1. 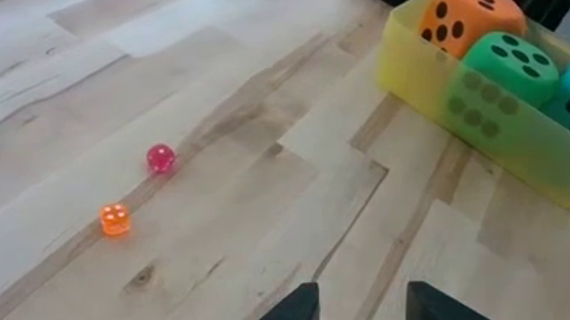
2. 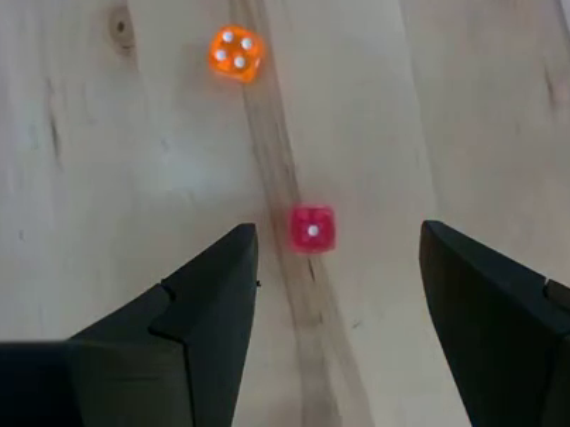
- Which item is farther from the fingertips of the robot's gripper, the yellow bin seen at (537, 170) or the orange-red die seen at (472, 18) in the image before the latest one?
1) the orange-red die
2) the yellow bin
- 1)
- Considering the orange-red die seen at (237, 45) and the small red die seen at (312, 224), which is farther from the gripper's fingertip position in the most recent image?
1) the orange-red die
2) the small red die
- 1)
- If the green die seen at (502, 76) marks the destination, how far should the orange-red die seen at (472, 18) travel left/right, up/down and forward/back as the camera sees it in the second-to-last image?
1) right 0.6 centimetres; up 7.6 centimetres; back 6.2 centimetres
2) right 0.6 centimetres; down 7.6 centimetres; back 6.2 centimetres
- 2)
